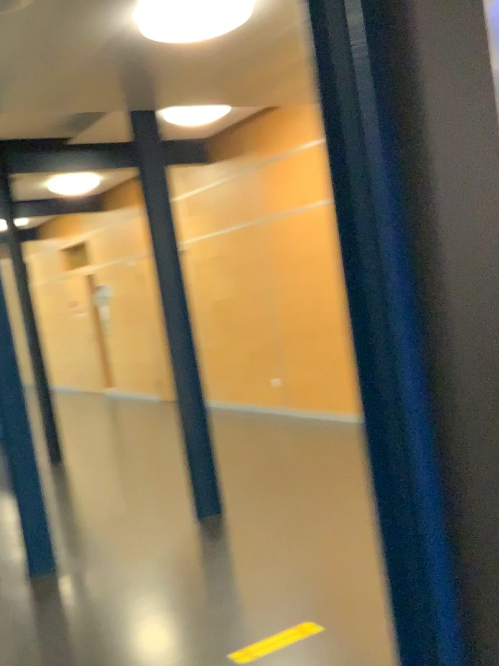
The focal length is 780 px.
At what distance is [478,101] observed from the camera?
1.35 m

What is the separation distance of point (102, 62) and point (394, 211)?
2.47 metres

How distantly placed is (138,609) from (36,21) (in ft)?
8.48

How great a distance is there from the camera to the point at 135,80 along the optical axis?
13.0ft

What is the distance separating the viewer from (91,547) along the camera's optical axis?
4648mm

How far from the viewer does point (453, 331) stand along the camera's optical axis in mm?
1484

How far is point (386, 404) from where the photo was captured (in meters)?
1.64

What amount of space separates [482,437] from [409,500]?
0.25 m

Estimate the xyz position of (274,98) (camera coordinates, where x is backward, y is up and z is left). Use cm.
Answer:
(-486, 143, -15)

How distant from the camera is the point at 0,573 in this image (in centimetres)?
437

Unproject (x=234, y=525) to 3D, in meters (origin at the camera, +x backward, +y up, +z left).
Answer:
(-4.74, -1.18, 0.09)

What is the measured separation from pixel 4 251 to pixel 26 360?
62cm

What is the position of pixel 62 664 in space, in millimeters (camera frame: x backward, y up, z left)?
(-3163, -1379, 778)

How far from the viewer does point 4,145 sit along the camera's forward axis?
4.55 meters

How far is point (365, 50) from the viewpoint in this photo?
155 centimetres

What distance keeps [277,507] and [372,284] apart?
354 centimetres

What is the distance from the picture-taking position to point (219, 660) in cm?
301
